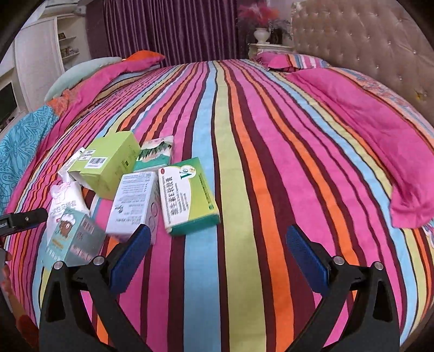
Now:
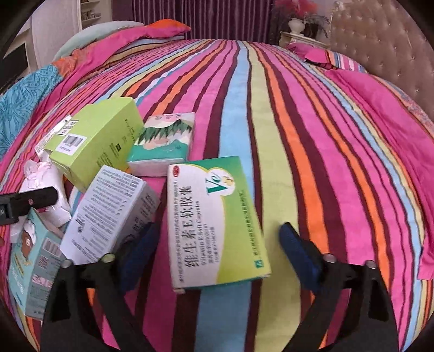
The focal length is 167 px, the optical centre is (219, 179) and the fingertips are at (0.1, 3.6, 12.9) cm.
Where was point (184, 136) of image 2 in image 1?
[166, 151]
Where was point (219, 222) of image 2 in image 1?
[187, 190]
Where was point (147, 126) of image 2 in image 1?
[143, 148]
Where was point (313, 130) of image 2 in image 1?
[263, 129]
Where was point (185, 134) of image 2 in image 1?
[167, 150]
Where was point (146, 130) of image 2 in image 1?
[143, 151]
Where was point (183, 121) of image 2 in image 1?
[165, 142]
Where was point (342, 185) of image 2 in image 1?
[285, 162]
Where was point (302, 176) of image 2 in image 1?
[249, 162]
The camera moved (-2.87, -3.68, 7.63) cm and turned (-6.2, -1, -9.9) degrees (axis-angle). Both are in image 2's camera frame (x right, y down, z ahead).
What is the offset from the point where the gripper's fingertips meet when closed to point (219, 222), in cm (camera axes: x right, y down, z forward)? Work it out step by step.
In image 1: (187, 190)
Lens distortion: small
Without the rotation = (187, 190) rotated by (6.2, 1, 9.9) degrees = (190, 167)
Disparity in y = 167 - 222 = -55 px
Pixels from centre = 167 - 179 = -12 px
Depth = (focal length × move down - pixels from centre × move ahead) / disparity = (167 × (-3.68) - (-12) × 7.63) / (-55) = (-614.56 - (-91.56)) / (-55) = -523 / (-55) = 9.5 cm
Right of the camera = (x - centre x) × depth / focal length = (219 - 219) × 9.5 / 167 = 0.0 cm
Down from the camera = (y - centre y) × depth / focal length = (222 - 179) × 9.5 / 167 = 2.4 cm
From the fingertips = (right, down, depth) - fingertips = (0.0, 2.4, 9.5) - (0.1, 3.6, 12.9) = (-0.1, -1.2, -3.4) cm
If I closed now, would that point be between the fingertips? no
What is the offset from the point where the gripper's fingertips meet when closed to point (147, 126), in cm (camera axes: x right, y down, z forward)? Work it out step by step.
In image 1: (143, 148)
Lens distortion: noticeable, but triangulation still works here
Without the rotation = (143, 148) rotated by (6.2, 1, 9.9) degrees = (152, 116)
Disparity in y = 116 - 126 = -10 px
Pixels from centre = 116 - 179 = -63 px
Depth = (focal length × move down - pixels from centre × move ahead) / disparity = (167 × (-3.68) - (-63) × 7.63) / (-10) = (-614.56 - (-480.69)) / (-10) = -133.87 / (-10) = 13.4 cm
Right of the camera ≈ -6.5 cm
Down from the camera ≈ -4.8 cm
From the fingertips = (right, down, depth) - fingertips = (-6.5, -4.8, 13.4) - (0.1, 3.6, 12.9) = (-6.6, -8.4, 0.5) cm
If I closed now, would that point be between the fingertips? no
